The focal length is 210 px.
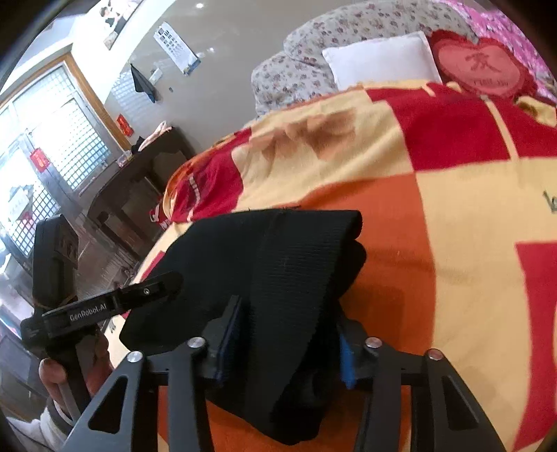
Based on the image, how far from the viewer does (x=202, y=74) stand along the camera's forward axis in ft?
3.394

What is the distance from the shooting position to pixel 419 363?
64 millimetres

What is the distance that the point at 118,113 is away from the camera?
142.0 centimetres

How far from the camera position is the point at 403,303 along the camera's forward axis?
12.2 centimetres

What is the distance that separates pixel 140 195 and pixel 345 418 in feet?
8.261

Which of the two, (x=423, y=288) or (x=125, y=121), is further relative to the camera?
(x=125, y=121)

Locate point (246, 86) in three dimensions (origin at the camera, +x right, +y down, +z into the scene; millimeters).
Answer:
(-202, -982, 1035)

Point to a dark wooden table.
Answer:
(135, 178)

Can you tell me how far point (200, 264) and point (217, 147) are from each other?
1.871ft

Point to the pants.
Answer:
(278,250)

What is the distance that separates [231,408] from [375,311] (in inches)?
4.28

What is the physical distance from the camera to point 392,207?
6.99 inches

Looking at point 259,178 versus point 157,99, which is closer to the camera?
point 259,178

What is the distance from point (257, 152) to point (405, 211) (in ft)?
0.744

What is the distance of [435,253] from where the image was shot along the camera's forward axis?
0.129 meters

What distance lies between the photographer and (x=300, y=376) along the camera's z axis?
0.279 feet

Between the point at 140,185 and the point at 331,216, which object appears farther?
the point at 140,185

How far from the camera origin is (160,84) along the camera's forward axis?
1135 millimetres

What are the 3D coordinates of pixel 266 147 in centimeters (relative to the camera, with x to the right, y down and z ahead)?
(-2.0, -14.4, 28.9)
